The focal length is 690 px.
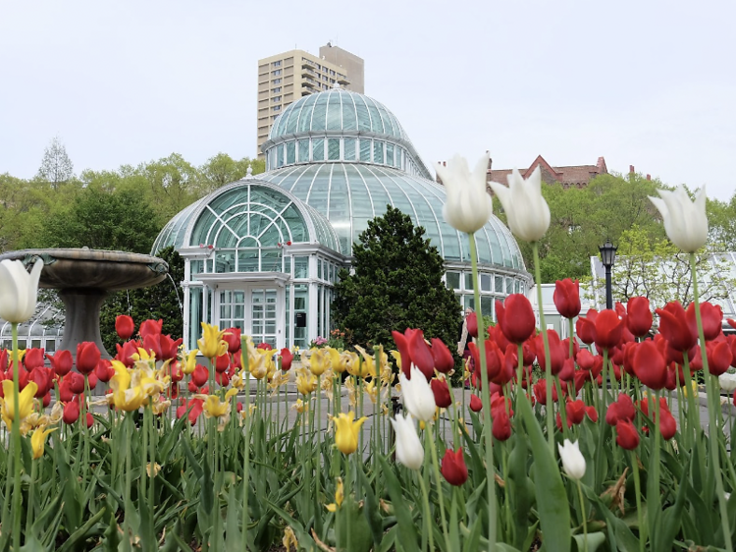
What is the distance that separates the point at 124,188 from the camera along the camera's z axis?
125 feet

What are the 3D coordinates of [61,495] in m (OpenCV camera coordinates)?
(-0.98, 0.70, 2.20)

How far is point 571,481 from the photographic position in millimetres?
1994

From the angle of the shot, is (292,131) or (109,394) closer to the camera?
(109,394)

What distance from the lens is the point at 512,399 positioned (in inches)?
118

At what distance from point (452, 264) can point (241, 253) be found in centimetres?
729

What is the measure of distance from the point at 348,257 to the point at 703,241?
22.4 meters

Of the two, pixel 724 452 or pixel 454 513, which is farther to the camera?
pixel 724 452

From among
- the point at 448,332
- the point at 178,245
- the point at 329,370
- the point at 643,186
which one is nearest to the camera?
the point at 329,370

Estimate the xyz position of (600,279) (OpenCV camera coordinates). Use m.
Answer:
(6.92, 0.10, 20.58)

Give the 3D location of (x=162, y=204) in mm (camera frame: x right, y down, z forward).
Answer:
(-11951, -4136, 40125)

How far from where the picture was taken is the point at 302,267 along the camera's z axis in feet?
70.1

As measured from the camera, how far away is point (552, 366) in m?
2.04

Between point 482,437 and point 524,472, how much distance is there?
0.47m

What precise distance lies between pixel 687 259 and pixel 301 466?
19.8 m

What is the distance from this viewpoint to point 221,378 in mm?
2971

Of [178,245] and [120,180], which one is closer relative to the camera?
[178,245]

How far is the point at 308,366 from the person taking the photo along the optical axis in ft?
8.17

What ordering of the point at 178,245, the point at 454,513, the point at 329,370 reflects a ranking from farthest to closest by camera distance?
the point at 178,245
the point at 329,370
the point at 454,513

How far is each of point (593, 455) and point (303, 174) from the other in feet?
83.8

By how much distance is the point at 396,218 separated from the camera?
61.6ft

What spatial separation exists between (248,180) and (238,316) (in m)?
4.38

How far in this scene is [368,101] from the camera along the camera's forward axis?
3116cm
